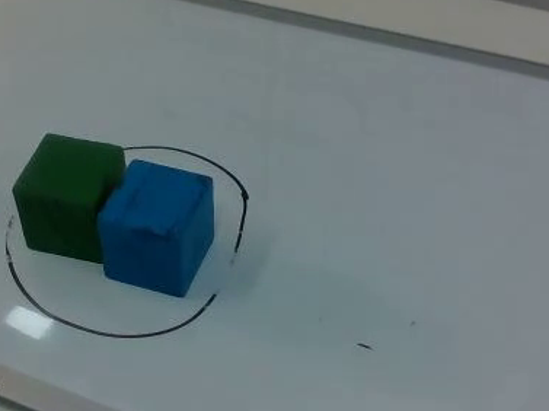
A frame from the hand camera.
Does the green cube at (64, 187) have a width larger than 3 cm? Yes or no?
yes

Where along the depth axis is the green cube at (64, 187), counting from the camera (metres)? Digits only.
0.481

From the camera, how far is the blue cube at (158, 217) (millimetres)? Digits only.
460

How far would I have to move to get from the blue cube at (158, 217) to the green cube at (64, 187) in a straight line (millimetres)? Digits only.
58

